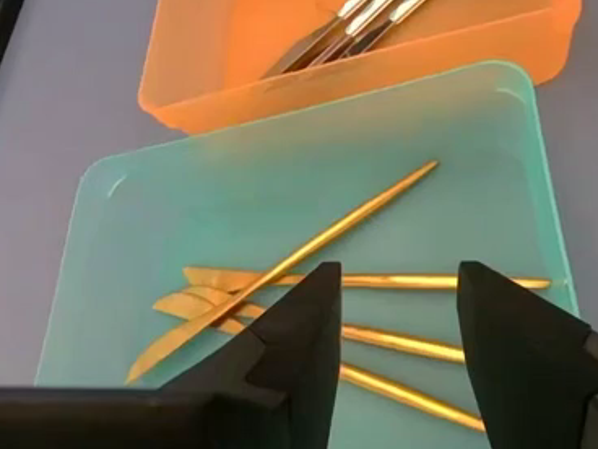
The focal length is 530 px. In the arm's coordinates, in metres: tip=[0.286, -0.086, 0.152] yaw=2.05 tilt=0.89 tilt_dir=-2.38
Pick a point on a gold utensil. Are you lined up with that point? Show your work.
Gold utensil: pixel (194, 306)
Where the gripper would land if lowered straight down: (485, 386)
Gap right in the image ≈ -0.162 m
Gap up in the image ≈ 0.052 m
Image right, in the arm's axes = (cos(yaw), sin(yaw)) = (cos(2.05), sin(2.05)) = (-0.461, 0.887)
Image up, in the arm's axes = (-sin(yaw), cos(yaw)) = (-0.887, -0.461)
Move = gap right × image right + gap up × image up = -0.162 × (-0.461, 0.887) + 0.052 × (-0.887, -0.461) = (0.029, -0.168) m
Target = tip + move = (0.286, -0.086) + (0.029, -0.168) = (0.315, -0.254) m
Length of the move = √(0.029² + (-0.168)²) = 0.170 m
Lined up (within 0.02 m)? 0.170 ≥ 0.02, so no
